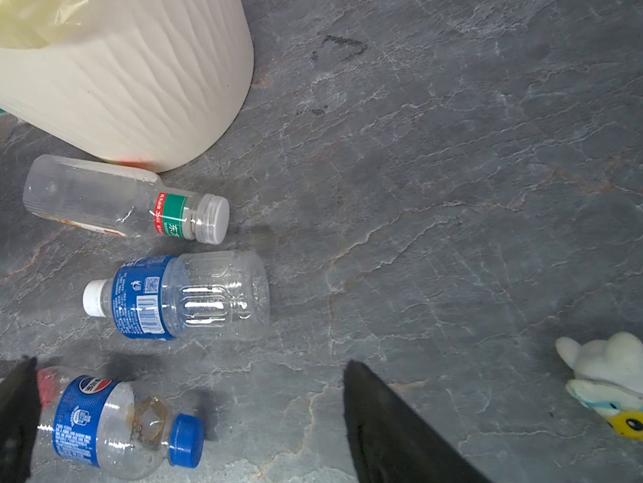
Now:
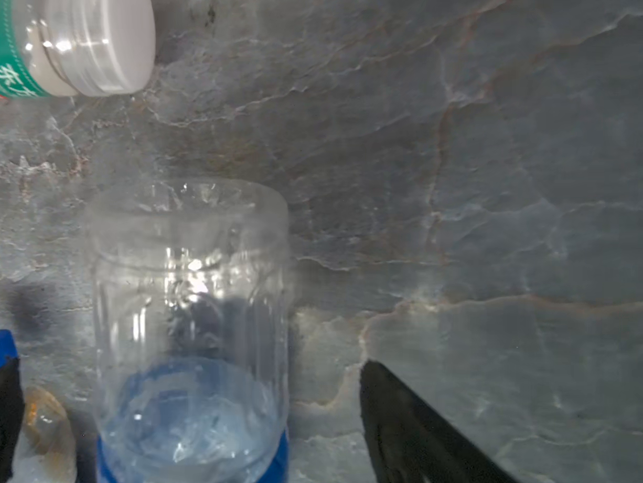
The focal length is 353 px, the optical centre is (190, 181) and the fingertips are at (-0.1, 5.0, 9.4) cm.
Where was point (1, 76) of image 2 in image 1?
[170, 227]
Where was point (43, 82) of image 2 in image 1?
[184, 233]
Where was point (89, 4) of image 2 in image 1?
[211, 213]
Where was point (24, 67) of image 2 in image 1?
[180, 226]
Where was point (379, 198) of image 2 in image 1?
[310, 332]
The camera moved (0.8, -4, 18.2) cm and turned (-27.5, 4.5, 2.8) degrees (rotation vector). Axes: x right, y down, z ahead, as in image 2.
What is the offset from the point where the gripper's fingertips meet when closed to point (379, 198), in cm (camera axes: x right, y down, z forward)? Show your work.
Same point in image 1: (310, 332)
Lens distortion: small
Without the rotation = (310, 332) rotated by (27.5, -4.5, -2.8) degrees = (274, 148)
Shift in x = 274 − 379 = -105 px
Pixels from centre = 274 − 190 = 84 px
Depth = (focal length × move right − pixels from centre × move ahead) / shift = (353 × 0.8 − 84 × 18.2) / (-105) = (282.4 − 1528.8) / (-105) = -1246.4 / (-105) = 11.9 cm
Right of the camera = (x − centre x) × depth / focal length = (379 − 190) × 11.9 / 353 = 6.4 cm
Down from the camera = (y − centre y) × depth / focal length = (198 − 181) × 11.9 / 353 = 0.6 cm
Offset = (right, down, depth) − fingertips = (6.4, 0.6, 11.9) − (-0.1, 5.0, 9.4) = (6.5, -4.4, 2.5) cm
Would the fingertips close on that exact spot? no
